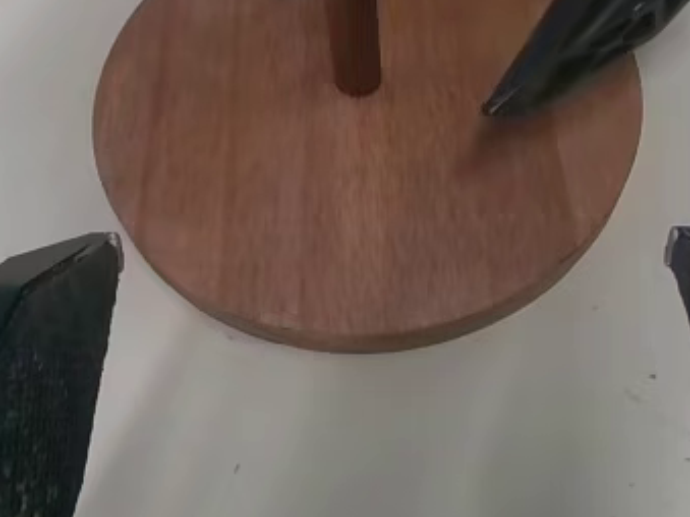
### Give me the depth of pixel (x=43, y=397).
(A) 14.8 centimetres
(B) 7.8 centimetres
B

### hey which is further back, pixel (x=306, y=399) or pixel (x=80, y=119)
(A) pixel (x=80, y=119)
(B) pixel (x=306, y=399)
A

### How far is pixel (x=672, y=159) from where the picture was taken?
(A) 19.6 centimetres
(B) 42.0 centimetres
A

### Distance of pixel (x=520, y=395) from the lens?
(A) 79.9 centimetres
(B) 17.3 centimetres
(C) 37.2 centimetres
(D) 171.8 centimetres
B

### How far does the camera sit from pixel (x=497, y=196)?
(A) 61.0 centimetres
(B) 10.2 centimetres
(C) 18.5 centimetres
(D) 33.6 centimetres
C

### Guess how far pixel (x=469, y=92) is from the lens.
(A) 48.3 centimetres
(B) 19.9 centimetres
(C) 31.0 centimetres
B

